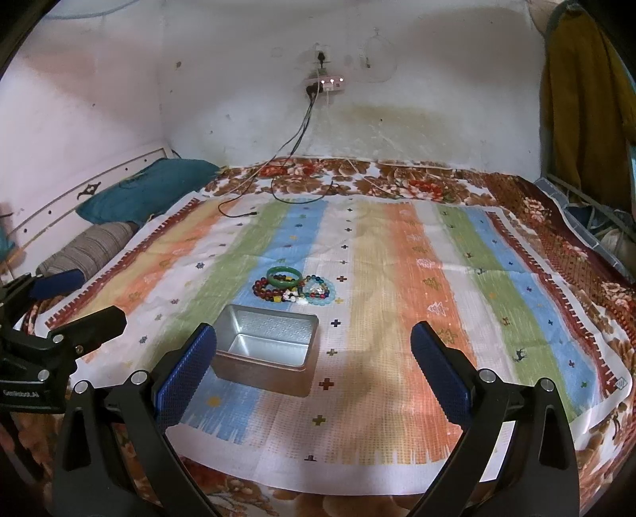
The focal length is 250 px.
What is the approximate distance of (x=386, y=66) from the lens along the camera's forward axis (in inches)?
30.48

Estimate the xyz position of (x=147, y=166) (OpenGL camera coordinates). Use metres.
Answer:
(-0.884, 0.484, -0.981)

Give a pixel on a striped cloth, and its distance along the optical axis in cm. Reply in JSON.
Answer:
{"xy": [398, 278], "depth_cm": 46.8}

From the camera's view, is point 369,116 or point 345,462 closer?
point 345,462

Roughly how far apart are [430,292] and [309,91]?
0.930 m

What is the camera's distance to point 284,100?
3.117 feet

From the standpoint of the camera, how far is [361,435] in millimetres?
222

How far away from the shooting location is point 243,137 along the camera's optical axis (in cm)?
107.9

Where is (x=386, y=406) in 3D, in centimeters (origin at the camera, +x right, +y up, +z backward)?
(8.5, -18.1, -25.4)

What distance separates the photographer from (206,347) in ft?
0.314

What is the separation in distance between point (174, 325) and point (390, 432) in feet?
1.251

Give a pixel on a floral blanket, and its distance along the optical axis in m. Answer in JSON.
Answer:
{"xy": [398, 179], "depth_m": 0.920}

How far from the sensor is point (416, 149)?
0.964 metres

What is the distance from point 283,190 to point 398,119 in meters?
0.598

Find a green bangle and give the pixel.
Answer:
(283, 275)

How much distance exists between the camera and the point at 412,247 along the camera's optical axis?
57.0cm

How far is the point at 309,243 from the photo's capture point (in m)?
0.603

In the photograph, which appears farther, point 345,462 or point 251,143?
point 251,143

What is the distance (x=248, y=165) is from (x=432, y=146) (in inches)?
35.37

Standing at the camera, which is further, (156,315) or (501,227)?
(501,227)
